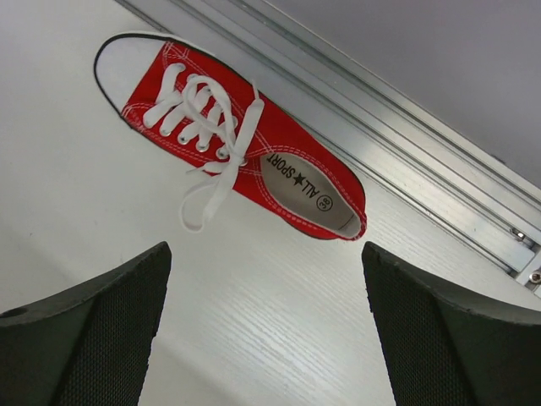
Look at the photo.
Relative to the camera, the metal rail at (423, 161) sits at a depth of 27.9 centimetres.
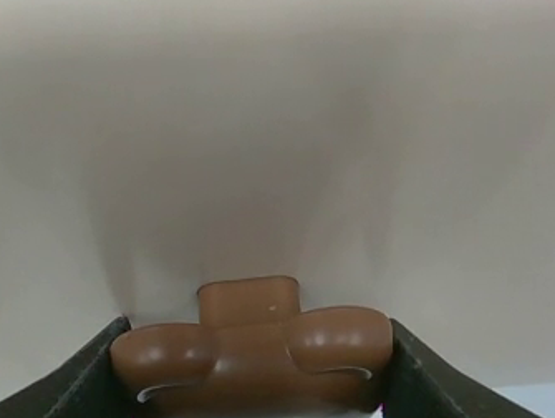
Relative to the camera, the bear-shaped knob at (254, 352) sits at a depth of 11.4 centimetres.
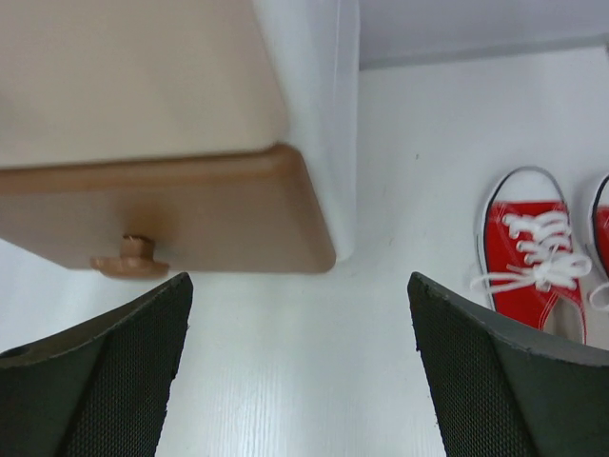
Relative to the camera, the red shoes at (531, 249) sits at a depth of 36.8 centimetres.
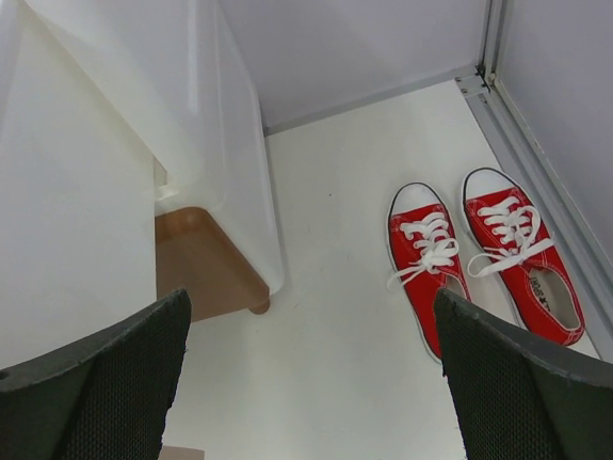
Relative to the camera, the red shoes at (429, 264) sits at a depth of 48.3 centimetres.
